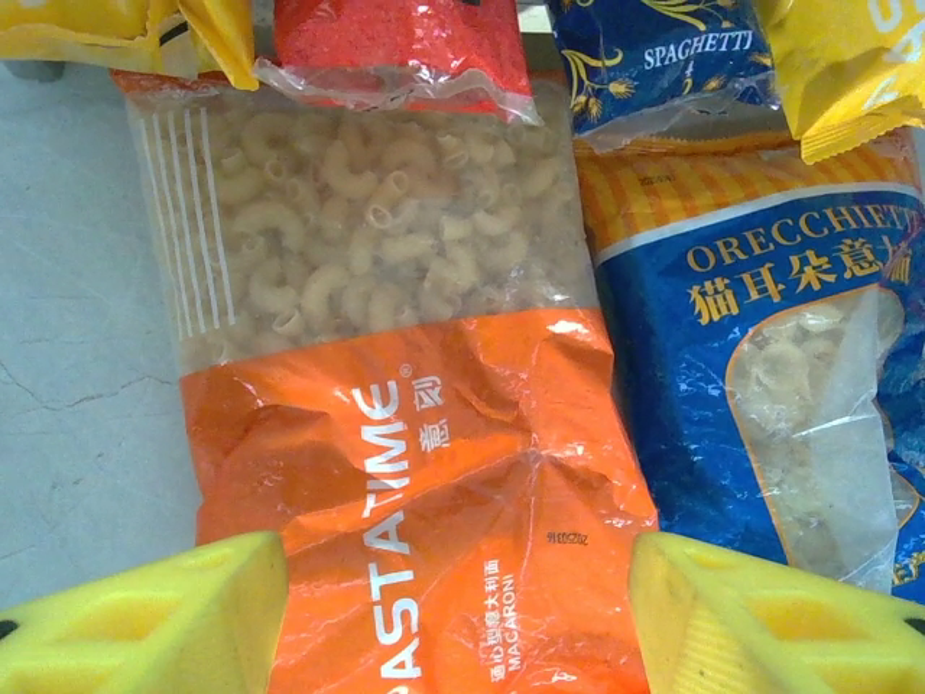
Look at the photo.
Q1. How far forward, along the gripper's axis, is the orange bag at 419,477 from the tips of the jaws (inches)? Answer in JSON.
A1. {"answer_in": 3.7}

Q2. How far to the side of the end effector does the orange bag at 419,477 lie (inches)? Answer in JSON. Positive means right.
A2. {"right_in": -0.5}

